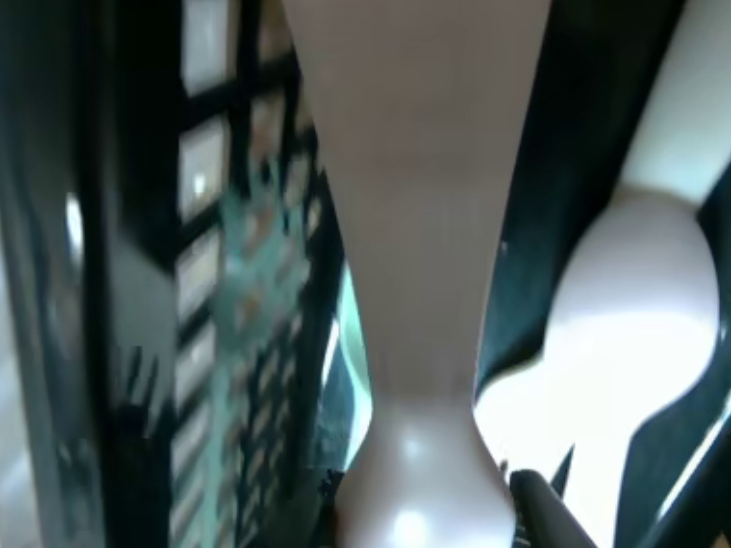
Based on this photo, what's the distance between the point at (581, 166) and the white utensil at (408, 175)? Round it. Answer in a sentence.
It comes to 6 cm.
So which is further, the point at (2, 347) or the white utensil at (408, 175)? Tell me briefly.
the point at (2, 347)
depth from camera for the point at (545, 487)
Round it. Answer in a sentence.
It's 8 cm away.
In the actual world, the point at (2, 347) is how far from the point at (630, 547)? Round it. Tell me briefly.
18 cm
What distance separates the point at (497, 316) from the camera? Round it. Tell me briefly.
13 cm from the camera.
